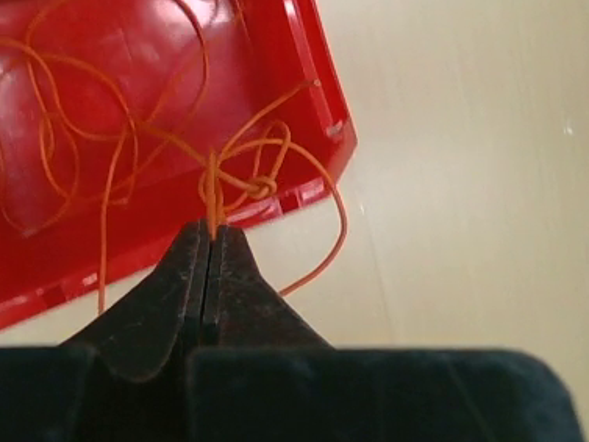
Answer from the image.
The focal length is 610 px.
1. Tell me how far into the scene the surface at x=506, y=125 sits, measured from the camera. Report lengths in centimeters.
34.9 centimeters.
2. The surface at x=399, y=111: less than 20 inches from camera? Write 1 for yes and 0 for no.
1
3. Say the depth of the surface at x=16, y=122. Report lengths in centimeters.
25.2 centimeters.
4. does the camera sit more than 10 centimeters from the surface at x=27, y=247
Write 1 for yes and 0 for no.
1
